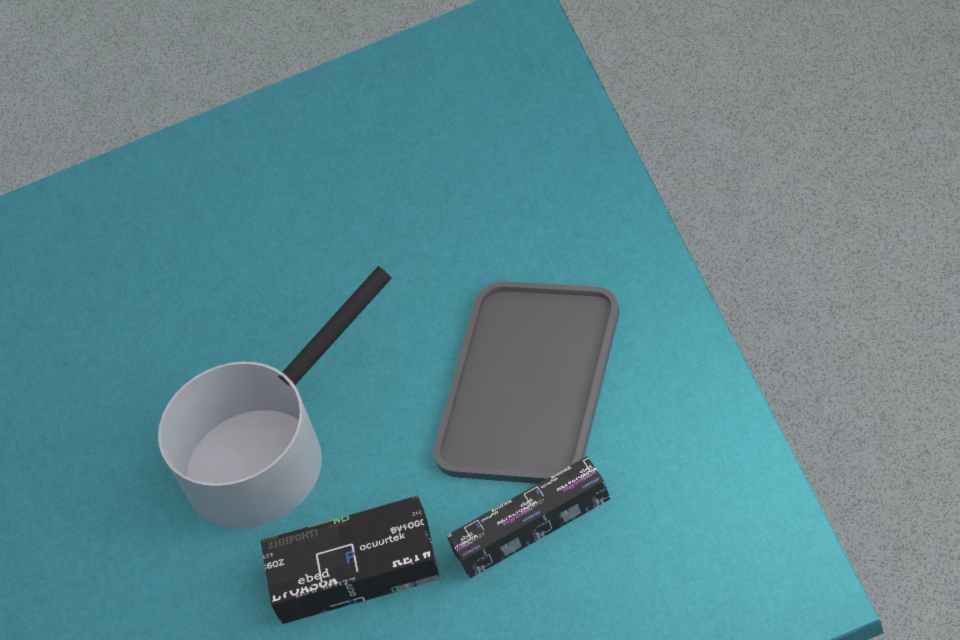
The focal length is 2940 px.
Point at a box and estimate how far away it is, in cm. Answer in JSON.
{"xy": [528, 517], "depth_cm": 324.4}
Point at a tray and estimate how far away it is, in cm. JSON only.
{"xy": [527, 381], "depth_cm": 340.1}
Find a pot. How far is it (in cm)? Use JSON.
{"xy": [252, 431], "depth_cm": 344.4}
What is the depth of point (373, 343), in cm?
348.8
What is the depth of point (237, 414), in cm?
346.2
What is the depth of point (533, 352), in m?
3.424
